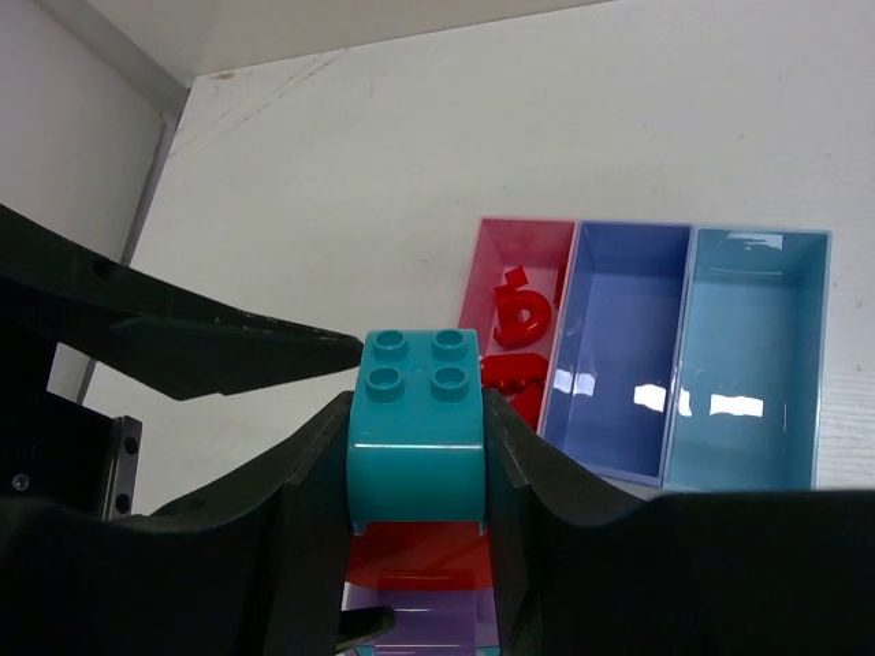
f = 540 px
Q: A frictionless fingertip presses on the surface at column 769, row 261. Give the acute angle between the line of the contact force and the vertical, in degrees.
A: 89
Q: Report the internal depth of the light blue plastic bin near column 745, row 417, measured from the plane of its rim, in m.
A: 0.065
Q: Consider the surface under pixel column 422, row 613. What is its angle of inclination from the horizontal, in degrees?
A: 30
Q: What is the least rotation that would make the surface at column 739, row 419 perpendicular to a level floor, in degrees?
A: 89
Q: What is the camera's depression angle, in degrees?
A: 61
